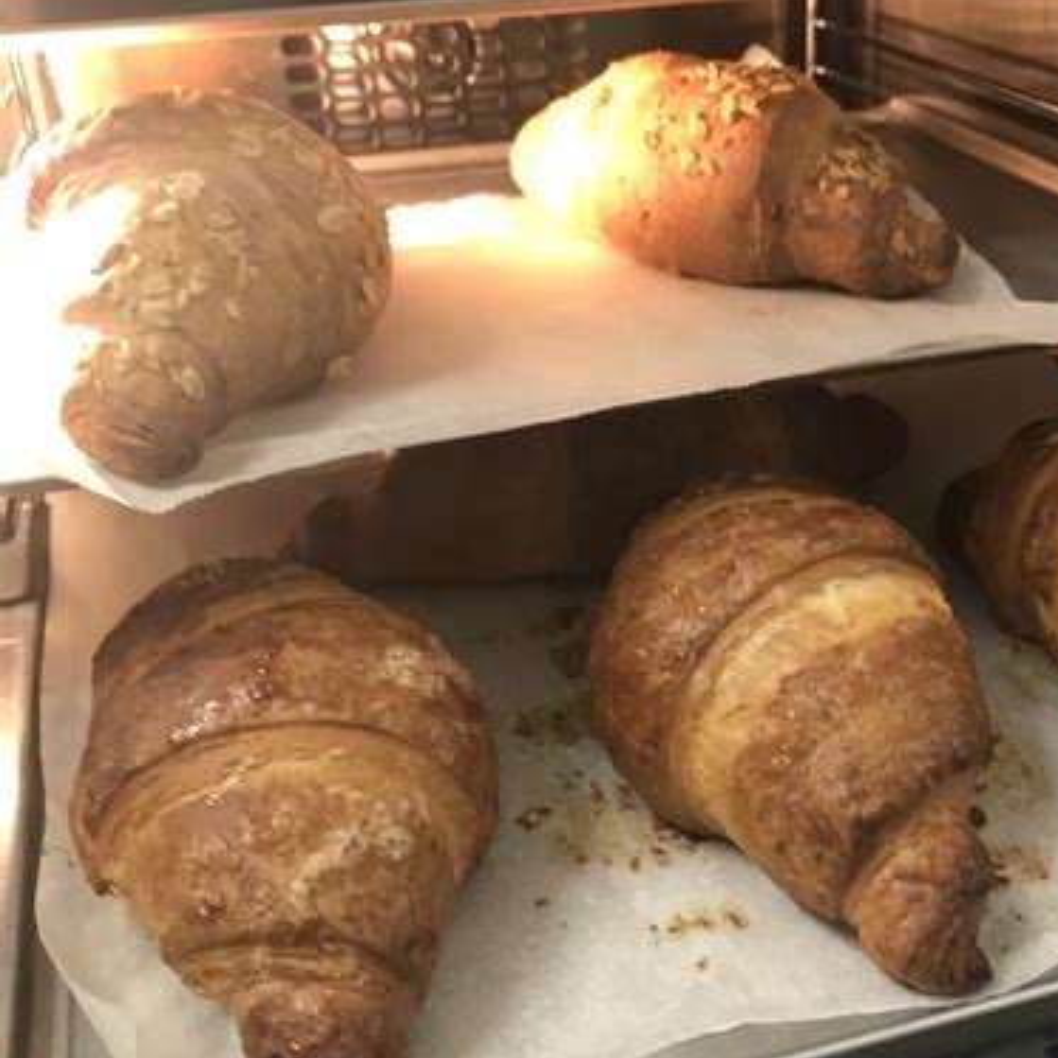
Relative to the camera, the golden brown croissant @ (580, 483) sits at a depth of 567 mm.
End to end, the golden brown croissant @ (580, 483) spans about 160 mm.
